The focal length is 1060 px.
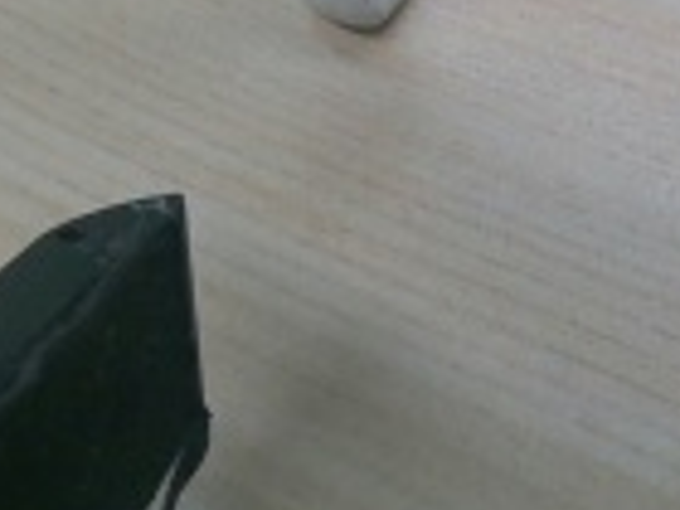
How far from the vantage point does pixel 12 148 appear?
13.5 cm

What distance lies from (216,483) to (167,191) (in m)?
0.035

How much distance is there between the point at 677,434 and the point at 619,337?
0.011 m

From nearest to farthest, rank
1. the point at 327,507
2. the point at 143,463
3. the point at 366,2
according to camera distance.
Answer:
the point at 143,463, the point at 327,507, the point at 366,2

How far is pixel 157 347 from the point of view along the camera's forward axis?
0.086m

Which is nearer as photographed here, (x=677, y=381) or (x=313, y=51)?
(x=677, y=381)

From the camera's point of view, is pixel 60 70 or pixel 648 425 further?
pixel 60 70

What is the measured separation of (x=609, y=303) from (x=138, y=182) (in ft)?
0.186

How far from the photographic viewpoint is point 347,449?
0.359ft

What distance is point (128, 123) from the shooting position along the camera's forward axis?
0.133m

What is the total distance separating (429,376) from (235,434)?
0.021 m

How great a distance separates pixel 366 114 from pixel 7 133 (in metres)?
0.044

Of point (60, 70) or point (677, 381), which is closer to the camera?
point (677, 381)

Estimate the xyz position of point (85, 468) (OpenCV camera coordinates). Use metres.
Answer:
(-0.016, 0.014, 0.076)

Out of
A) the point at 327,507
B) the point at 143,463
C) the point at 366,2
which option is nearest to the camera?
the point at 143,463

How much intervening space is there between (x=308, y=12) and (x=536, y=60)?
0.099 feet

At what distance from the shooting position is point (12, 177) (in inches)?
5.25

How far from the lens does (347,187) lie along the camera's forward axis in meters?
0.122

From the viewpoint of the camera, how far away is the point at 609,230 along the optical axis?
0.111 m

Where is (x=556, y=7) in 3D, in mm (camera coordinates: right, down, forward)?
(26, -30, 125)

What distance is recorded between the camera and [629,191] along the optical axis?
0.113m

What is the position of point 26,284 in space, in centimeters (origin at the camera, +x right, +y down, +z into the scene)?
(-2.1, 0.2, 7.8)

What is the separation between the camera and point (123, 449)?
0.267 ft
